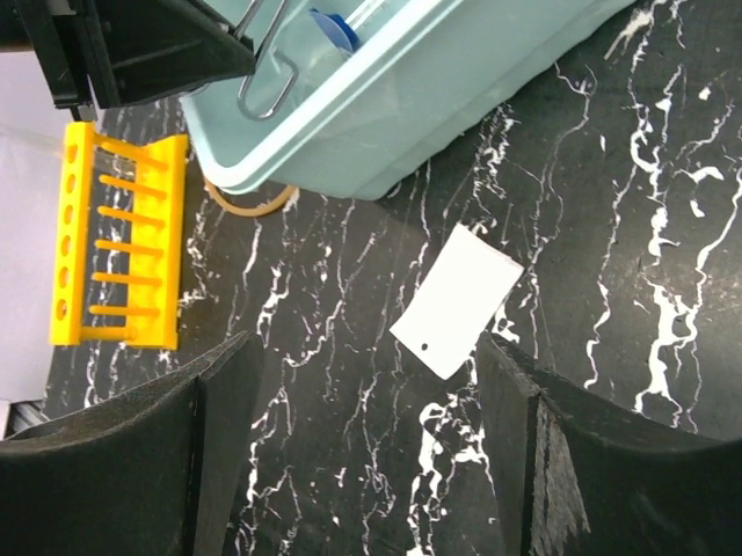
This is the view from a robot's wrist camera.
Q1. Camera-to-packet range? [centimetres] Return JSON.
A1. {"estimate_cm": 35.6}

Q2. Must the jaws be moved left so they line up with the packet? Return JSON.
A2. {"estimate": false}

